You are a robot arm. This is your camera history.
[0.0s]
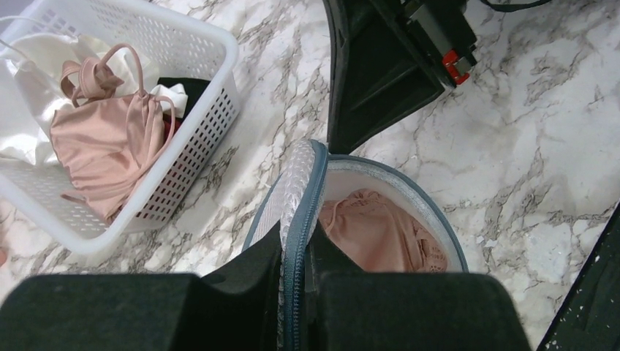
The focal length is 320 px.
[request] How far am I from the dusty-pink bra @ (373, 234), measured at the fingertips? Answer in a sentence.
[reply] The gap is 3 in.
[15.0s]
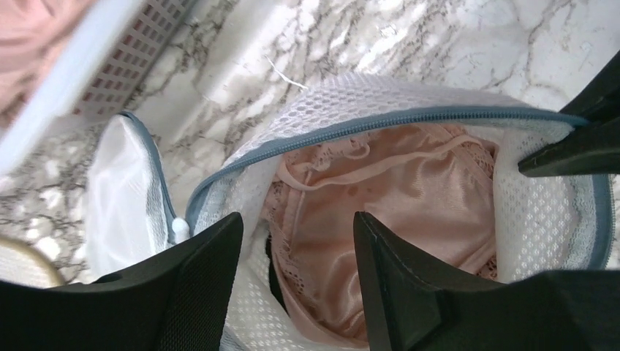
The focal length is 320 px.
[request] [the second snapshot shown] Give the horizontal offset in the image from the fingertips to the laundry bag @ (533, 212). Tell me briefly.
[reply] Should be 4 in to the right.
